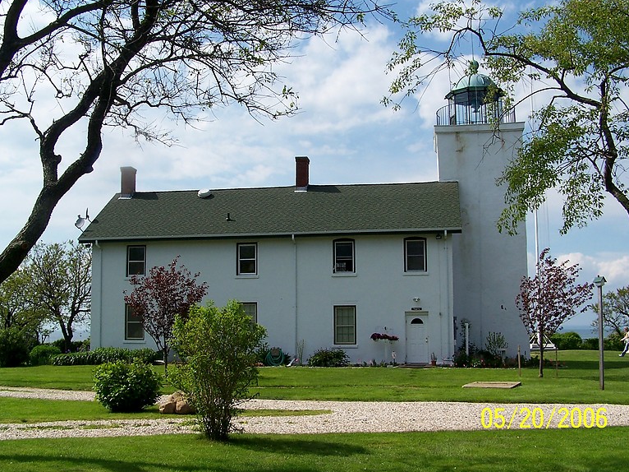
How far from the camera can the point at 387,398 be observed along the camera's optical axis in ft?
58.3

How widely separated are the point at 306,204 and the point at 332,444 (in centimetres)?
2232

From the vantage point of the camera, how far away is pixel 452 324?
29.6 metres

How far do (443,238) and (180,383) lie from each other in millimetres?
19845

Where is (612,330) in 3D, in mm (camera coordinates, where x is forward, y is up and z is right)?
(46130, -5787, 18323)

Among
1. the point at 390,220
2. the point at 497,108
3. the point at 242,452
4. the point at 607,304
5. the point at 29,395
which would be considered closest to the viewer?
the point at 242,452

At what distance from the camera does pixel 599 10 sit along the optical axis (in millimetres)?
10304

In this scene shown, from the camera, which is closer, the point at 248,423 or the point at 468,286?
the point at 248,423

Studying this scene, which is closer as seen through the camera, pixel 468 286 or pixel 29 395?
pixel 29 395

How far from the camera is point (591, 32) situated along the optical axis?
10.6 m

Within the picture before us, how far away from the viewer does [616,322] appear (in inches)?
1808

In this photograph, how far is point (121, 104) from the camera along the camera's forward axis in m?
10.2

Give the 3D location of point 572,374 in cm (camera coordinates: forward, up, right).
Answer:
(2377, -439, 819)

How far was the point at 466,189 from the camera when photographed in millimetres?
32839

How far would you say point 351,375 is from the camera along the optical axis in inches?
958

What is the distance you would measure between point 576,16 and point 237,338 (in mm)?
6791

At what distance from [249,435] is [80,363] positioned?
69.0ft

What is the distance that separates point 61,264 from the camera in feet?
140

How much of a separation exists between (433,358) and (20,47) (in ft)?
76.8

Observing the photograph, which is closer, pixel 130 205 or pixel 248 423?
pixel 248 423

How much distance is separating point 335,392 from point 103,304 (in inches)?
657

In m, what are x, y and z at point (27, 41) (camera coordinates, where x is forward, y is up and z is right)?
(8.68, 2.25, -3.32)

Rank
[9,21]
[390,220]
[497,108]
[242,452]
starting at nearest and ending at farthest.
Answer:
[9,21]
[242,452]
[497,108]
[390,220]
